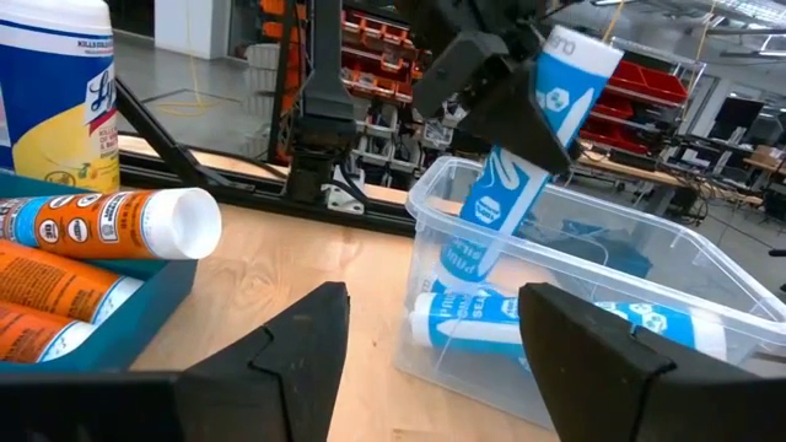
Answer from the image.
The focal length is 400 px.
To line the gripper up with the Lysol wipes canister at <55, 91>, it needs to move 33.0 centimeters left.
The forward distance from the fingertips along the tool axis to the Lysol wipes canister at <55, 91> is 29.1 centimeters.
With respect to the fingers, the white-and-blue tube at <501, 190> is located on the right.
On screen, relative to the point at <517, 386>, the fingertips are higher.
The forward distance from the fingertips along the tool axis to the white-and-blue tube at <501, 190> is 16.2 centimeters.
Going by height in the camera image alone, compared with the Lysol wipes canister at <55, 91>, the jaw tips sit lower.
